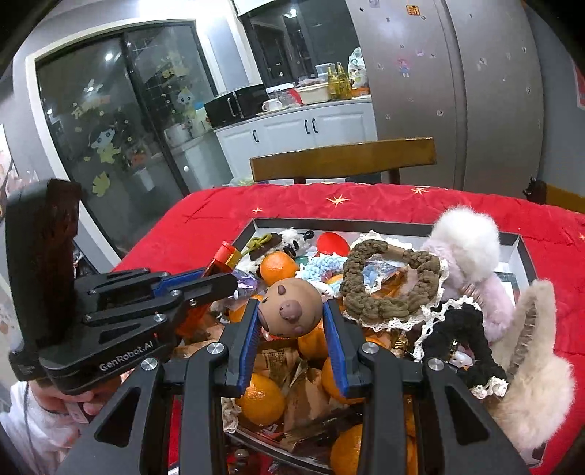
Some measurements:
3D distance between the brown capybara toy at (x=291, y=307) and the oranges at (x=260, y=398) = 65 millimetres
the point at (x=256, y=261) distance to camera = 228 millimetres
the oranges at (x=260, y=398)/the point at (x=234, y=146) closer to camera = The oranges at (x=260, y=398)
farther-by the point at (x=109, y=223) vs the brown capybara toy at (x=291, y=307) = 1040 millimetres
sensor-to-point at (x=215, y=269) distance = 160 millimetres
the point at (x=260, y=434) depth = 115 millimetres
